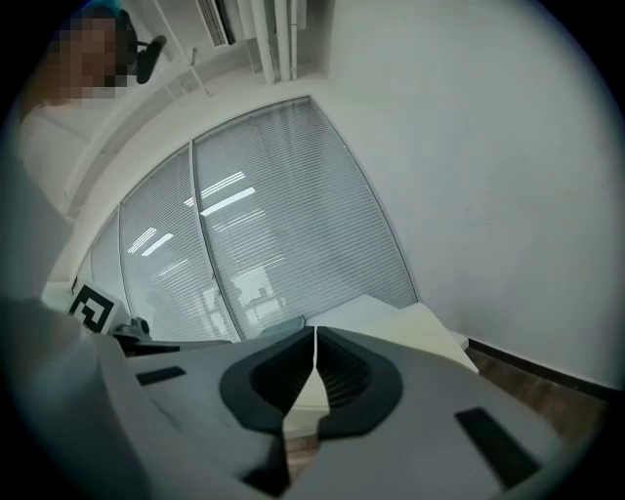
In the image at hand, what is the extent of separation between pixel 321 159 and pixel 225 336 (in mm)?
1309

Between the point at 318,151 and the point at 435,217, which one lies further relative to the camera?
the point at 318,151

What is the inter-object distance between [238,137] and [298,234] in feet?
3.175

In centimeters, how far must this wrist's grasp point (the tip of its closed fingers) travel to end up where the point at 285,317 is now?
76.8

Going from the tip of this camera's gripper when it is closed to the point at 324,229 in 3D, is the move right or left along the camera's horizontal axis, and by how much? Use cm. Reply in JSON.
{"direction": "right", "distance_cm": 6.9}

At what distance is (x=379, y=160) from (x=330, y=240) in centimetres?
60.8

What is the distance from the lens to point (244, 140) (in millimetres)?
929

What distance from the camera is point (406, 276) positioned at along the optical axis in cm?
81.2

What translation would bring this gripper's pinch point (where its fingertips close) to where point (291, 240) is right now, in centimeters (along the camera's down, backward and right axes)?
(-11.1, -73.0, -12.2)

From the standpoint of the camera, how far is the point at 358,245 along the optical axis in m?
0.836

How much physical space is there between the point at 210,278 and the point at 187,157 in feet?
3.530

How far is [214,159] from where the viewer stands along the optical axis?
90.9cm

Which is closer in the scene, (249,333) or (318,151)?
(249,333)

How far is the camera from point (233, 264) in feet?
2.690

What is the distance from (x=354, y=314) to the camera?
597 mm

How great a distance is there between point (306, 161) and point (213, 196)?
0.680 m

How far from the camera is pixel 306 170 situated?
0.893 metres

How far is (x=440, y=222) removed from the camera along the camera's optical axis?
72.7 cm

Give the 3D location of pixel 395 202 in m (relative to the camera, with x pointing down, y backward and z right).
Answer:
(-0.290, -0.801, 0.487)

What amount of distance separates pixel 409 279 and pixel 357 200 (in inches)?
23.08

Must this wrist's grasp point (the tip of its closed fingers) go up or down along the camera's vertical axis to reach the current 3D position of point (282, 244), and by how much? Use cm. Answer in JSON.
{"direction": "up", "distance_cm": 8.9}

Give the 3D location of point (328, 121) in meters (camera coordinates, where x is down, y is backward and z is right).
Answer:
(-1.026, -0.949, 0.116)

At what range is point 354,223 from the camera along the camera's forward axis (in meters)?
0.852

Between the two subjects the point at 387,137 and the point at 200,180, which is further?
the point at 200,180

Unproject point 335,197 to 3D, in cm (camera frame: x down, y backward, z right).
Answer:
(-32.6, -87.0, 13.2)
